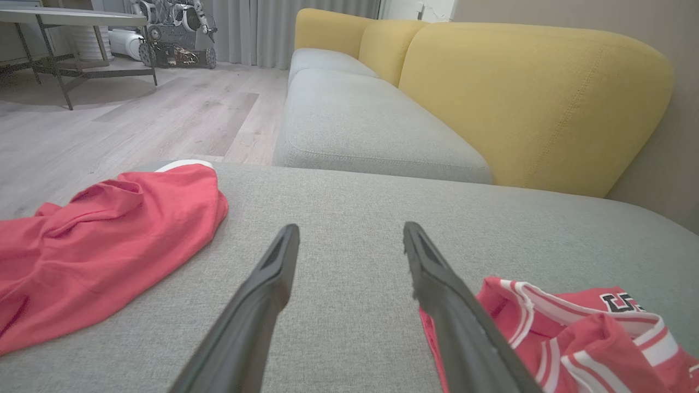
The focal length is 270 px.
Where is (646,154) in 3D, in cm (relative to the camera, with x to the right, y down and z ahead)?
(75.2, -13.7, 63.8)

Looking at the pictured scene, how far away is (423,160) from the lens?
2.099 ft

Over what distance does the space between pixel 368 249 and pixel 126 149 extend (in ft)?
4.41

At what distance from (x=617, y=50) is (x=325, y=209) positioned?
2.283 ft

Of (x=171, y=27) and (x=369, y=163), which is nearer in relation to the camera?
(x=369, y=163)

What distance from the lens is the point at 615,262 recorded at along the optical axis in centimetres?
32.6

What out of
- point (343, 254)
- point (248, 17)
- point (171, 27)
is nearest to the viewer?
point (343, 254)

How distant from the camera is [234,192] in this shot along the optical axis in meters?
0.34

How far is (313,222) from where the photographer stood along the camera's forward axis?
308 millimetres

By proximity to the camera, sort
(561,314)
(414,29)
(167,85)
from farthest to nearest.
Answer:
(167,85), (414,29), (561,314)

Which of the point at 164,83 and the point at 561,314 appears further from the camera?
the point at 164,83

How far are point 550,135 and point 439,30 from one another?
0.81 meters

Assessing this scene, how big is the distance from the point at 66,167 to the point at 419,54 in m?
1.56

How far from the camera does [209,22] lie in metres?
2.72

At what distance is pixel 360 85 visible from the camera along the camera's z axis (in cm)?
112.3

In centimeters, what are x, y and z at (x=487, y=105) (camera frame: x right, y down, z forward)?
(41.2, -30.9, 78.9)

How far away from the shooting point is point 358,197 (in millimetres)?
372

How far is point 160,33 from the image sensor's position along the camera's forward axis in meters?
2.46

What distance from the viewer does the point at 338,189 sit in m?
0.39

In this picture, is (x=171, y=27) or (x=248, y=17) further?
(x=248, y=17)

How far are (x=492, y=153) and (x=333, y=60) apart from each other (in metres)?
1.57

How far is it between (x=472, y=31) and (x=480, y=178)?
60.5 centimetres

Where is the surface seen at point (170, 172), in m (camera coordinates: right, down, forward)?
(-0.195, -0.039, 0.284)
